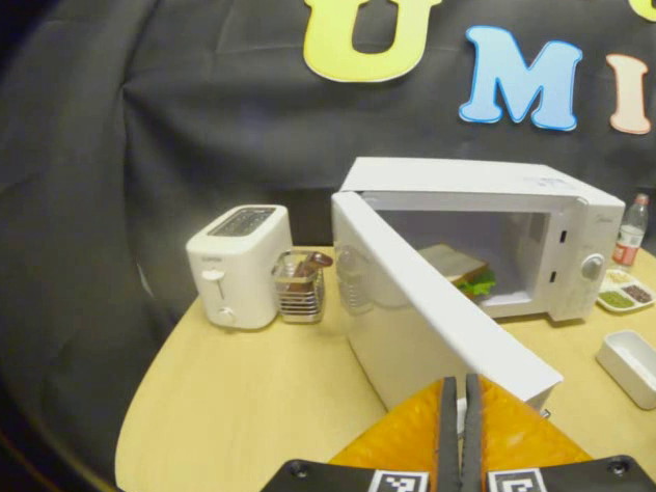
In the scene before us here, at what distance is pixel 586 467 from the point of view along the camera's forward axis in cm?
4.6

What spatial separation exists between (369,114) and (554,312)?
2.139ft

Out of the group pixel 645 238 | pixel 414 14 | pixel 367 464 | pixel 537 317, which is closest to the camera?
pixel 367 464

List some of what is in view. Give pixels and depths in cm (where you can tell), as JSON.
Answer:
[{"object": "white toaster", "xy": [238, 264], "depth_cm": 52.2}, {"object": "divided dish", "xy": [625, 292], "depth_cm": 50.5}, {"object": "bottle", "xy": [631, 230], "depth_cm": 53.9}, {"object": "metal holder", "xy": [299, 284], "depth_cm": 58.4}, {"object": "empty white tray", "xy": [640, 367]}, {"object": "sandwich", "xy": [465, 271], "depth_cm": 56.9}]

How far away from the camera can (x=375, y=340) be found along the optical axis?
31.6 centimetres

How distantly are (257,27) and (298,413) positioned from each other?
912 mm

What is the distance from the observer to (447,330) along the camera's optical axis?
0.520ft

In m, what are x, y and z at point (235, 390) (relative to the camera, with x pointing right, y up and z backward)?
(-0.160, -0.237, -0.446)

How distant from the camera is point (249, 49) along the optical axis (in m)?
0.690

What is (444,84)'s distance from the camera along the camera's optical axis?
0.704 m

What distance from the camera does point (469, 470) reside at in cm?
6.6

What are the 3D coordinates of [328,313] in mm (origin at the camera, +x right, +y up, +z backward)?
(-5, -145, -626)

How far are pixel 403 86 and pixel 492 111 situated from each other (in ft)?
0.825

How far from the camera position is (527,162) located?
761mm

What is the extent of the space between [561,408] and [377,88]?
32.52 inches

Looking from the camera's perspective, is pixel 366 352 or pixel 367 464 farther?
pixel 366 352

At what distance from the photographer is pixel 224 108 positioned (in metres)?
0.743

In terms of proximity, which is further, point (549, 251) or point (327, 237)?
point (327, 237)
